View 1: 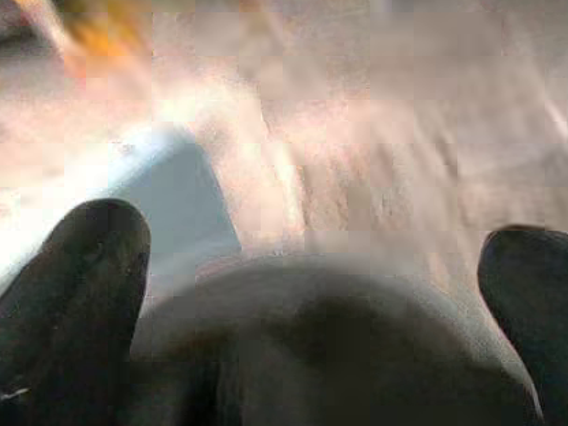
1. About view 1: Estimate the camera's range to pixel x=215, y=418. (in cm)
Approximately 29.1 cm.
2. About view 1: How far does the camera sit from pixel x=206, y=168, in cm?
That's 52.9 cm.
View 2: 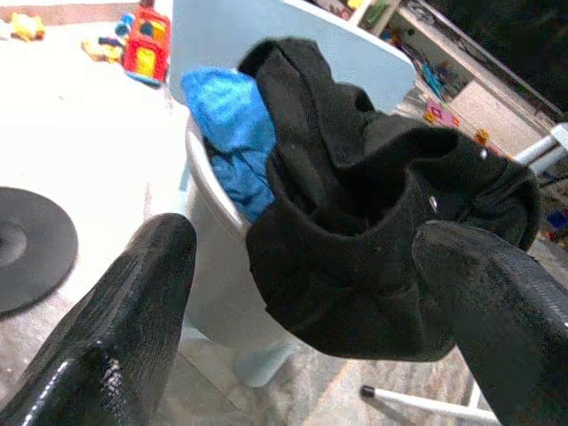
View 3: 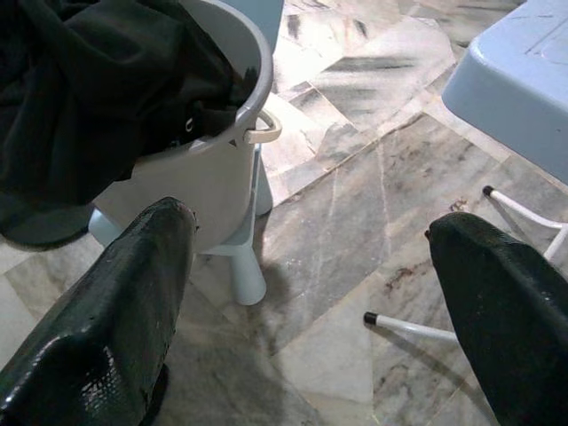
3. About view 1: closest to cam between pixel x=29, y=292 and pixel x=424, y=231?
Pixel x=29, y=292 is closest.
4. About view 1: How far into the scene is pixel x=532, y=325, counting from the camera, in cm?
The depth is 8.6 cm.
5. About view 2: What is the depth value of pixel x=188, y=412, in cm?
I'd estimate 72.7 cm.
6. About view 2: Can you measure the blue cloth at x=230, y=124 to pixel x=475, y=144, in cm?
Approximately 20.3 cm.
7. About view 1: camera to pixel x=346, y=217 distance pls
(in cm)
Roughly 118.2 cm.
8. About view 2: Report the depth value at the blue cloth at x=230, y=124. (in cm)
It's 32.6 cm away.
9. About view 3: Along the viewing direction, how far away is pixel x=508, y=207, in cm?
Its depth is about 103.6 cm.
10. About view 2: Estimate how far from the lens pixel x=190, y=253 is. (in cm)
It's about 9.6 cm away.
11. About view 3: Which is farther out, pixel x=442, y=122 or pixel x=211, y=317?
Pixel x=442, y=122, it's more distant.
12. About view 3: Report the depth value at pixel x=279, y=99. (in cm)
Pixel x=279, y=99 sits about 122.6 cm away.
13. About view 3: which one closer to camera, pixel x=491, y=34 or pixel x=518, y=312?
pixel x=518, y=312
